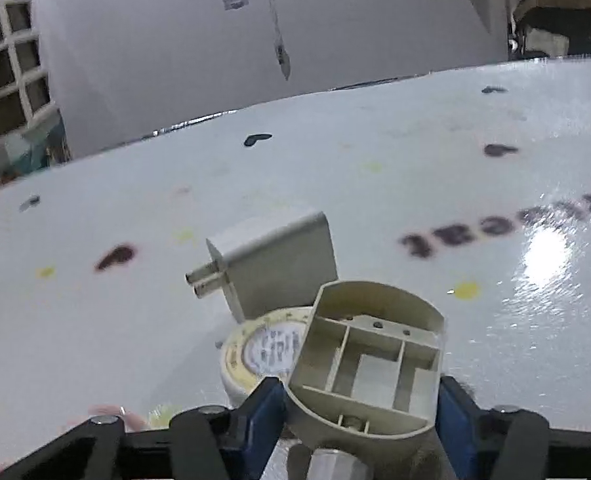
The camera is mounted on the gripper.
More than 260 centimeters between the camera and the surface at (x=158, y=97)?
no
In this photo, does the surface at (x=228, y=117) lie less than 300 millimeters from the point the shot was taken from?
no
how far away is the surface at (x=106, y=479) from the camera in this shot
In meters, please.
about 0.073 meters
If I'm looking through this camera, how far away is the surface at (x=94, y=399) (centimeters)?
about 21.0 centimeters
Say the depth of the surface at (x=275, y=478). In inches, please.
about 6.2 inches
